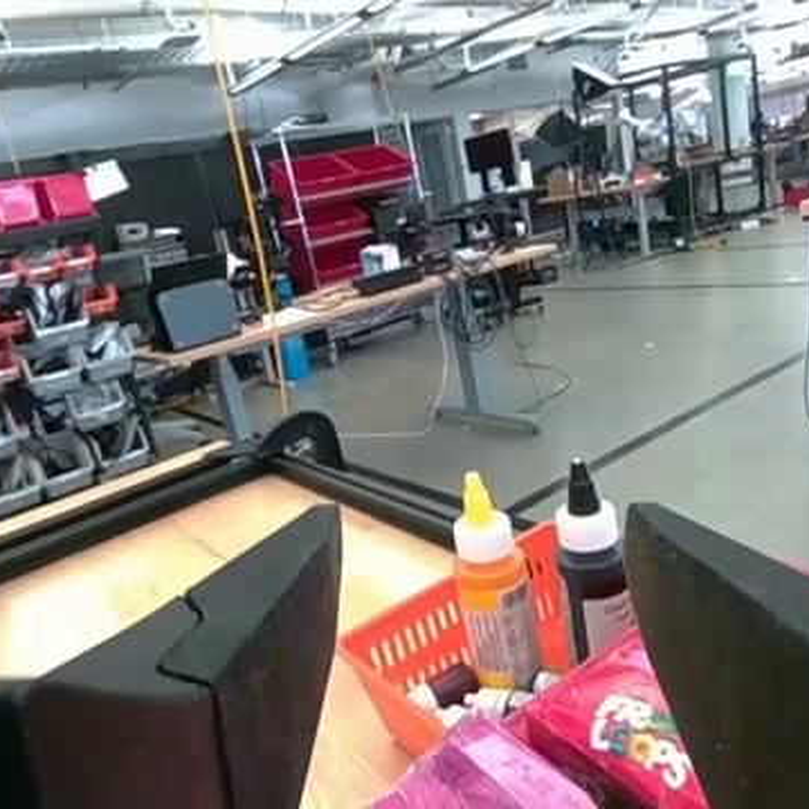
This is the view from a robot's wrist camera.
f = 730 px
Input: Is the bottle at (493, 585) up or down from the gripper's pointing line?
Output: Down
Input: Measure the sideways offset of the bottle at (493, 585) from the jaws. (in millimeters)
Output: Right 28 mm
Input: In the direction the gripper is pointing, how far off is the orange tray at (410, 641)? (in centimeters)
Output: 20.6 cm
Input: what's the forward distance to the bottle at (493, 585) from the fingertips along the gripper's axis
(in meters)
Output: 0.193 m
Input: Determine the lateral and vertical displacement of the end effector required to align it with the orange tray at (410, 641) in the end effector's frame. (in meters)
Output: Left 0.011 m / down 0.182 m
